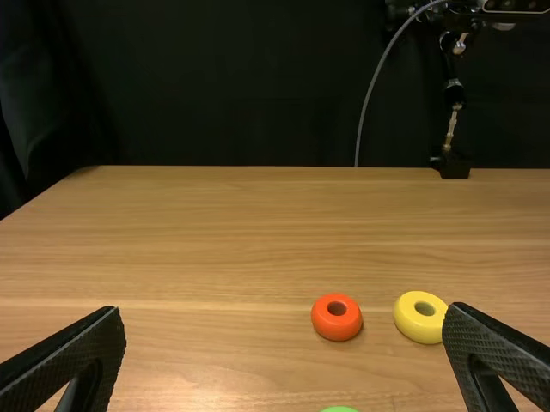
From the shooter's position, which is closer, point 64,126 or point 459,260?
point 459,260

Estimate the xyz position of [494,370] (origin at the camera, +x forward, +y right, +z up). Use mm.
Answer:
(62, 40, -31)

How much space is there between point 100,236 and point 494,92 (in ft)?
2.436

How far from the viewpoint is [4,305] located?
320 mm

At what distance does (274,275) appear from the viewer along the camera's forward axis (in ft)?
1.168

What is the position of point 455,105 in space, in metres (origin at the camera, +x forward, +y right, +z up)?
(0.563, 0.301, 0.168)

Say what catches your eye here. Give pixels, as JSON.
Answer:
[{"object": "orange ring", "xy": [337, 329]}]

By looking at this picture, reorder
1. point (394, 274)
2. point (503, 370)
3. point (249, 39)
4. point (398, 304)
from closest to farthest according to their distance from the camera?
point (503, 370)
point (398, 304)
point (394, 274)
point (249, 39)

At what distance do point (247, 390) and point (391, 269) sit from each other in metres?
0.199

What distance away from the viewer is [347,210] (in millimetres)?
478

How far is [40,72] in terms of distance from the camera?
20.52 inches

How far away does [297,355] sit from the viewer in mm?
269

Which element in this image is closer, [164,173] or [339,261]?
[339,261]

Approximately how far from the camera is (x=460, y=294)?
0.327 meters

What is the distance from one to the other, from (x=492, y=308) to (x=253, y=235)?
0.865 ft

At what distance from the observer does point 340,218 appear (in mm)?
459

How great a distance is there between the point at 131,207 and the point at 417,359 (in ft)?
1.370

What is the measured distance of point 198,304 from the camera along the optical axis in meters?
0.320
